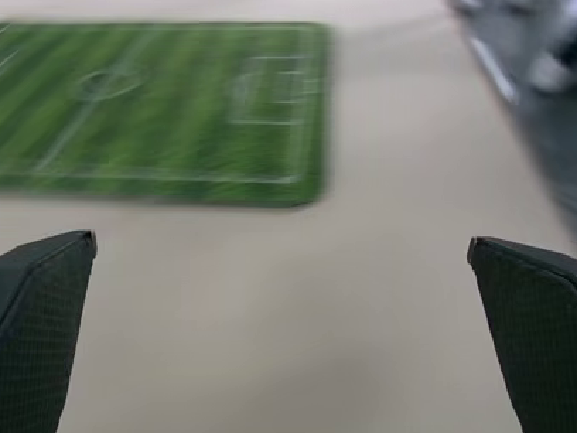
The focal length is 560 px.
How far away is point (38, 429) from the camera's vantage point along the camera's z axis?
70 millimetres

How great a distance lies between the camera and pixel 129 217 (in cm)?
19.9

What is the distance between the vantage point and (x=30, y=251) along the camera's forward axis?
0.081 meters

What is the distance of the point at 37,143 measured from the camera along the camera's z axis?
23.8 cm

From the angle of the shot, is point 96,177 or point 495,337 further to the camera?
point 96,177

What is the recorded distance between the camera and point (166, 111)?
0.259 meters

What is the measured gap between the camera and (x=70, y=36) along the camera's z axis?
345 millimetres

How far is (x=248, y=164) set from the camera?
0.221 m

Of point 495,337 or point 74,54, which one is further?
point 74,54

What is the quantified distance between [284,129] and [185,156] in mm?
45

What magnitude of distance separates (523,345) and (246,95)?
0.208 metres

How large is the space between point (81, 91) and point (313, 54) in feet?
0.415

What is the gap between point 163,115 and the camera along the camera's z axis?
25.7 cm

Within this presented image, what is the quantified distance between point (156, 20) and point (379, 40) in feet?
0.490

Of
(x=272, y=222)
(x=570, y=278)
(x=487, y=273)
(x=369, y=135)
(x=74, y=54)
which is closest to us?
(x=570, y=278)

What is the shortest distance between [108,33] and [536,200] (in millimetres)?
269

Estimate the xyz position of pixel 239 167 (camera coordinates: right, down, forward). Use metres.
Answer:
(-0.020, -0.019, 0.220)

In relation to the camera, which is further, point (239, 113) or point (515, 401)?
point (239, 113)

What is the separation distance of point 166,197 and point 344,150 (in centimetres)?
7.6

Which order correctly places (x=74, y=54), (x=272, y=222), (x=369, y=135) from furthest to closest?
1. (x=74, y=54)
2. (x=369, y=135)
3. (x=272, y=222)

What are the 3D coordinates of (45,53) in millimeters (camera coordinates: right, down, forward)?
(-145, -98, 321)

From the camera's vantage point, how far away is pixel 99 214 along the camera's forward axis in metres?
0.201

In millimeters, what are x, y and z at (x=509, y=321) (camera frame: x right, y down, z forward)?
(35, 17, 91)
